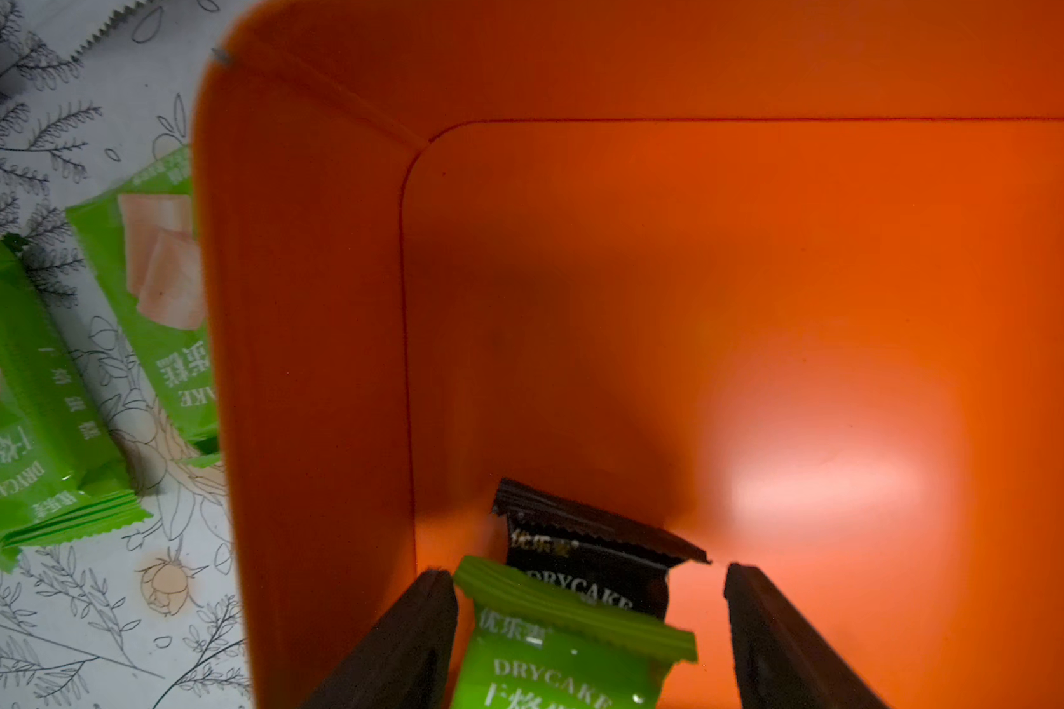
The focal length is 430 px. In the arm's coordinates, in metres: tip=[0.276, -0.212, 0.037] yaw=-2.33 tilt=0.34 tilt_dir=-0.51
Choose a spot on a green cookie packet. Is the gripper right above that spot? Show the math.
Green cookie packet: at (559, 673)
Spot straight below the gripper: (579, 583)
Error right in the picture: about -0.004 m
Error up in the picture: about -0.011 m
Picture right, in the arm's axes = (cos(yaw), sin(yaw)) = (cos(-2.33), sin(-2.33)) = (-0.688, -0.725)
Picture up, in the arm's axes = (-sin(yaw), cos(yaw)) = (0.725, -0.688)
Move = error right * picture right + error up * picture up = -0.004 * (-0.688, -0.725) + (-0.011) * (0.725, -0.688) = (-0.005, 0.010) m
New position = tip + move = (0.276, -0.212) + (-0.005, 0.010) = (0.271, -0.202) m
Length of the move = sqrt((-0.005)^2 + 0.010^2) = 0.011 m
Lined up (within 0.02 m)? 0.011 < 0.02, so yes
